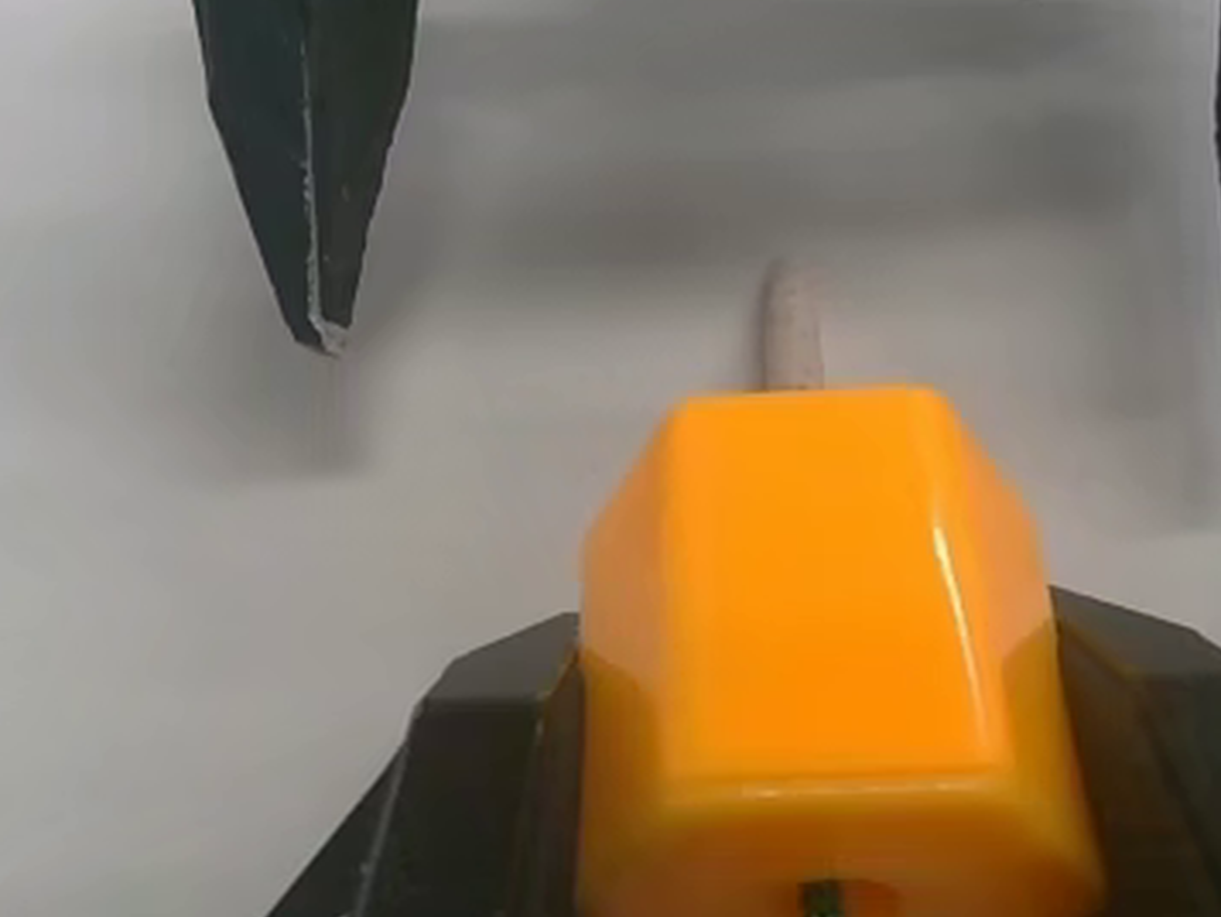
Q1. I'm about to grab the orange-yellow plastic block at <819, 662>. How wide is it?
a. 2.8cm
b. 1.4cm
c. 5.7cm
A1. a

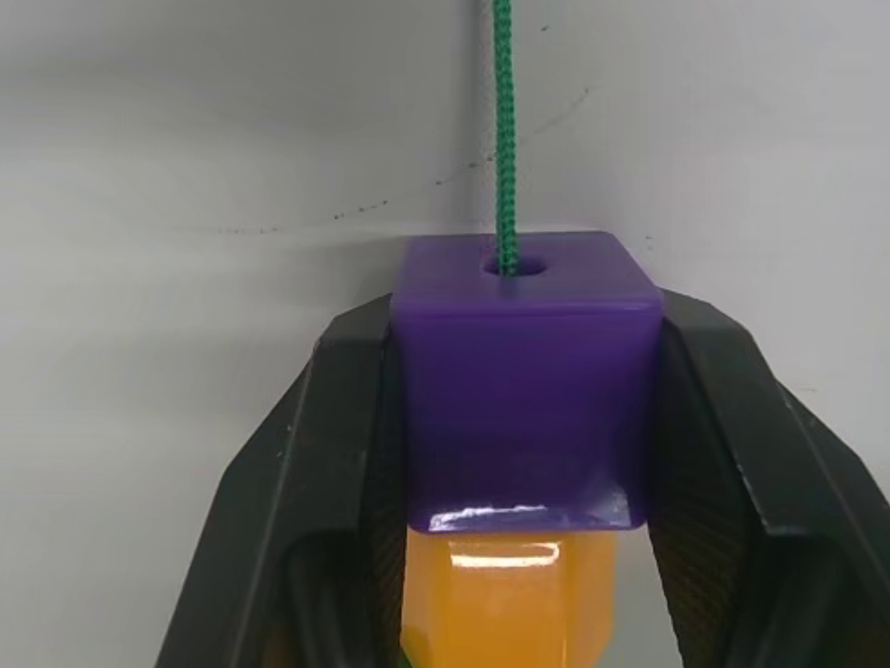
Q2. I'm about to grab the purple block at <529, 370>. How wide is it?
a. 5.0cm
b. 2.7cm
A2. b

